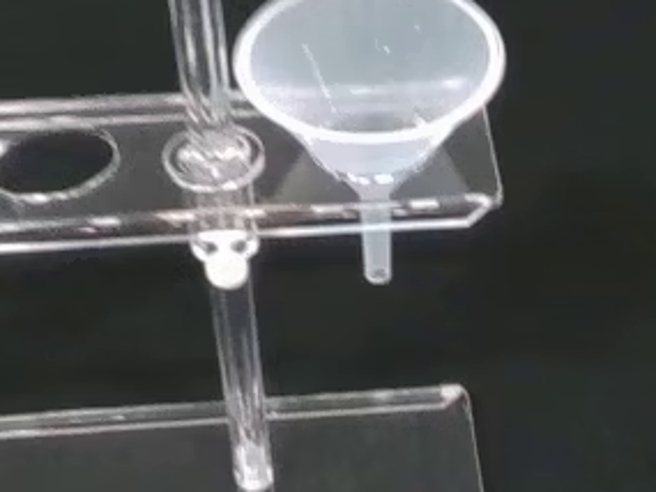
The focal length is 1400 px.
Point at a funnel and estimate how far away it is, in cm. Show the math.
Position in the image: (371, 83)
Edge pixels: (309, 155), (495, 28)
Size in the image = sqrt((495 - 309)^2 + (155 - 28)^2) = 225 px
Real size ≈ 7.9 cm
Distance from the camera = focal length * real size / size in the image = 1400 * 7.9 / 225 = 49.2 cm
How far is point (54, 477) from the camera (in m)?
0.623
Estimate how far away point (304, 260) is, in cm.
73.4
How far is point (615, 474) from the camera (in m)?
0.618
